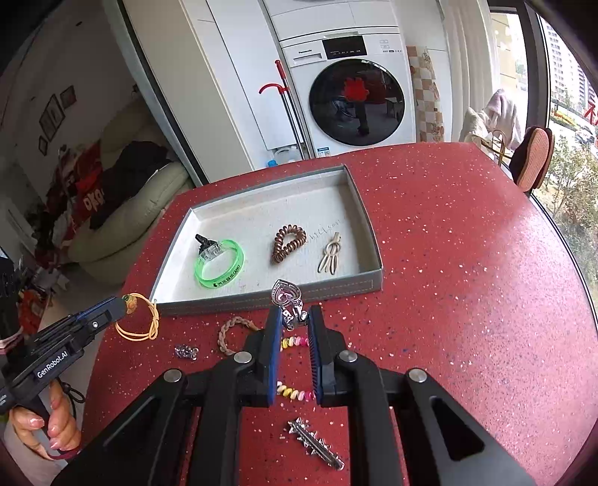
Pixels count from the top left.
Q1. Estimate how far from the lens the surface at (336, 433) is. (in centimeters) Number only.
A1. 14.8

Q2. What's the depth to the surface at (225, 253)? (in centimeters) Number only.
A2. 32.9

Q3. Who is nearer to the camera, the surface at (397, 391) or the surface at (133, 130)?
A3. surface at (397, 391)

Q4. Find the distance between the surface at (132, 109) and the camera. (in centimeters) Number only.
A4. 102.8

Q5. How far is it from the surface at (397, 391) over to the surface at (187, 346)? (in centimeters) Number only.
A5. 25.0

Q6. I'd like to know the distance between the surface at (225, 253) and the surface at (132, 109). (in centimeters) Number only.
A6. 156.1

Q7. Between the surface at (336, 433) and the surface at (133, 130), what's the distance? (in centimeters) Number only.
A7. 173.6

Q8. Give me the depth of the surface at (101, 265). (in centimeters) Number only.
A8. 102.5

